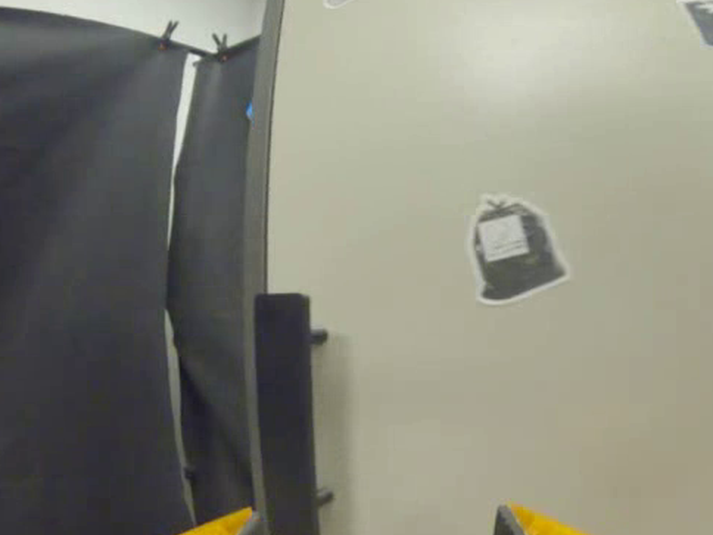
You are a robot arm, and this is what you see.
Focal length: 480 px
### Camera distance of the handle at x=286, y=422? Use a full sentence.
The camera is separated from the handle at x=286, y=422 by 229 millimeters.

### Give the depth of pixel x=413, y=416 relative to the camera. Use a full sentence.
The distance between the camera and pixel x=413, y=416 comes out to 218 millimeters.

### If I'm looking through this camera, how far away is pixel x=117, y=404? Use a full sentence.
Pixel x=117, y=404 lies at roughly 788 millimeters from the camera.

